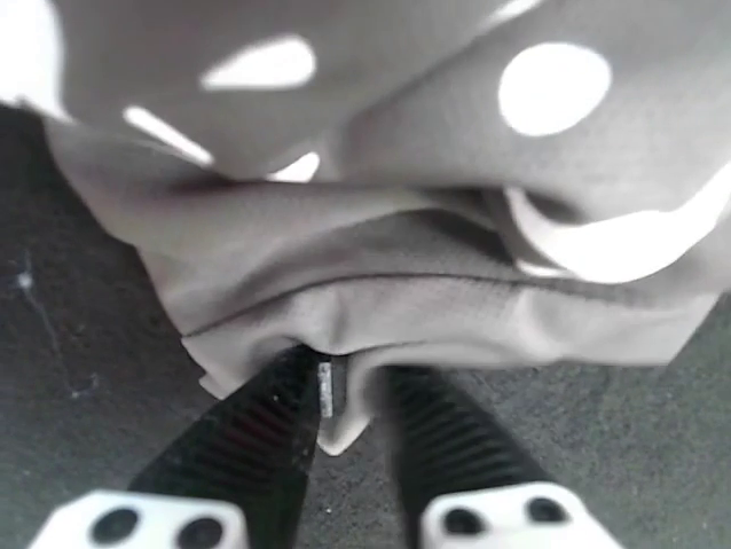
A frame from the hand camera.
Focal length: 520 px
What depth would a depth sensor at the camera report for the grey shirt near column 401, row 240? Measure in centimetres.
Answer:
11.1 centimetres
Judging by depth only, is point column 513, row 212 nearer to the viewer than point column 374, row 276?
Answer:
yes
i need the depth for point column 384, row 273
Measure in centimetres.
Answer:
11.4 centimetres
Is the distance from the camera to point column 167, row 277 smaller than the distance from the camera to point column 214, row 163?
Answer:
no
